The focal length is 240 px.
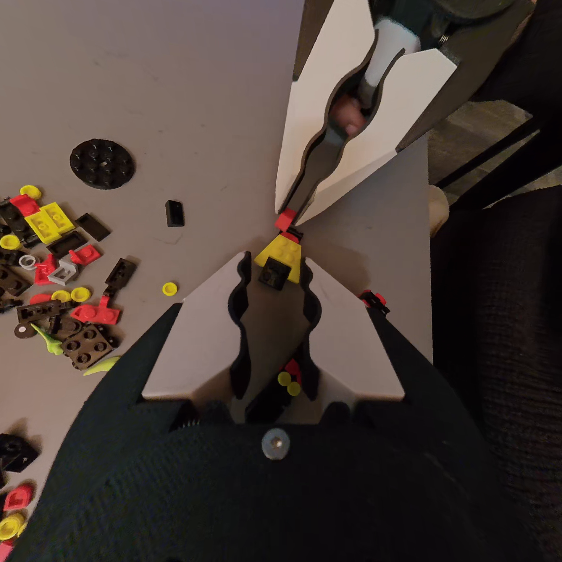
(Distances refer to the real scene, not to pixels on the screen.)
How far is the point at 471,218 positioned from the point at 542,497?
0.712 feet

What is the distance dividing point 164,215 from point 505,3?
18.9 centimetres

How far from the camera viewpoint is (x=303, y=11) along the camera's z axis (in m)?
0.111

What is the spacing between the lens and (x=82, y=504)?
0.042 meters

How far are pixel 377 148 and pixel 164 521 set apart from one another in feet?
0.499

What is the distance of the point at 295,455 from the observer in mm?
49

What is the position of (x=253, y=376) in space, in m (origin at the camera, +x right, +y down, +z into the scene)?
(-0.017, 0.058, 0.144)

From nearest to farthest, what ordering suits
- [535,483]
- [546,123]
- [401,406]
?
[401,406], [535,483], [546,123]

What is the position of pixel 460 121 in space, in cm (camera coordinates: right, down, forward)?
(111.5, -98.6, 147.8)

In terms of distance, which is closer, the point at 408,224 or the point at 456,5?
the point at 456,5

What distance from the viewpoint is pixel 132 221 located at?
14.3cm

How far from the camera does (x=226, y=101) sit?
18.1 centimetres

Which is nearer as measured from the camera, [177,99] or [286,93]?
[177,99]

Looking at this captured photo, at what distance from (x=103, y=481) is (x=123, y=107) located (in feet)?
0.660

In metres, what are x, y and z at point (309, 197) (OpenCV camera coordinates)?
(0.016, -0.047, 0.134)

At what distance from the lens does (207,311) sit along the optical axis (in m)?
0.091

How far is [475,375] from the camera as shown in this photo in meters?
0.151

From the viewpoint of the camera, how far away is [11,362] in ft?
0.374

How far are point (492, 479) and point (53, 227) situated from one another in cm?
19.5

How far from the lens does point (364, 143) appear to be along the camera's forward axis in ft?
0.400

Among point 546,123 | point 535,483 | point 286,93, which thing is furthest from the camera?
point 546,123

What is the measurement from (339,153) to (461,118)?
6.507ft

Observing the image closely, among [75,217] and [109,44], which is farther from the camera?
[109,44]
